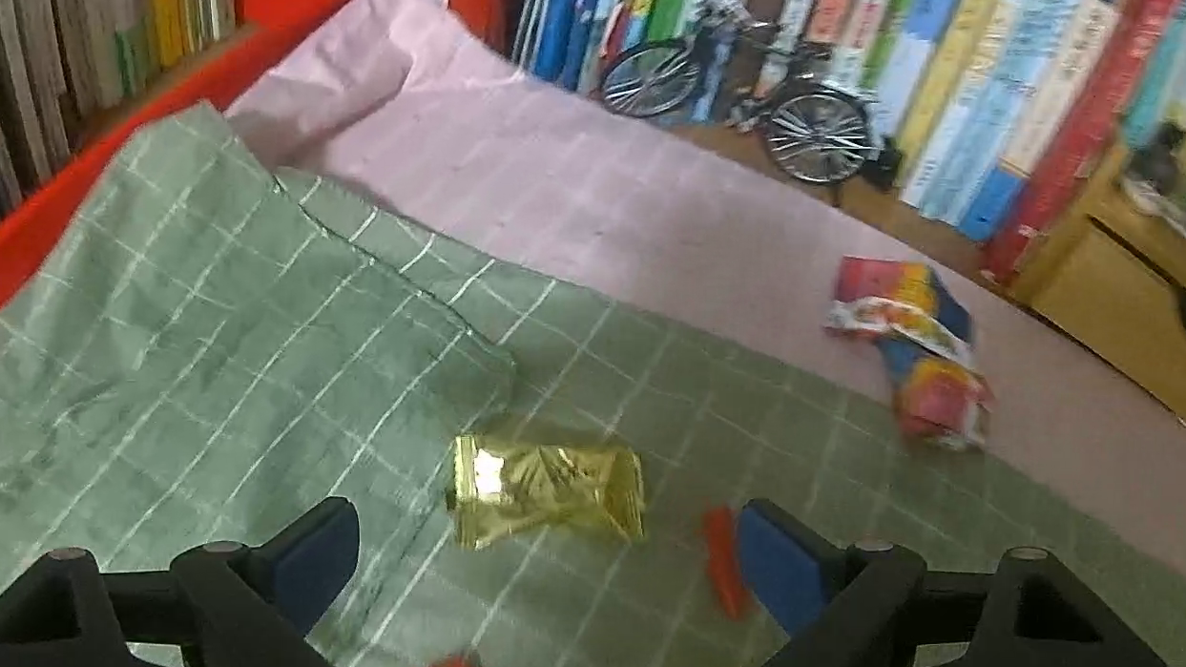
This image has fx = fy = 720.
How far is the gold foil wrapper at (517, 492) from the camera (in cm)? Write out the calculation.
True size ≈ 7.6 cm
Endpoints: (446, 492), (644, 492)
Apparent size = 644 - 446 = 198 px
Depth = focal length × true size / apparent size = 720 × 7.6 / 198 = 27.6 cm
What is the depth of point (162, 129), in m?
0.280
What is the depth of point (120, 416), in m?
0.254
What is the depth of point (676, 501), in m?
0.276
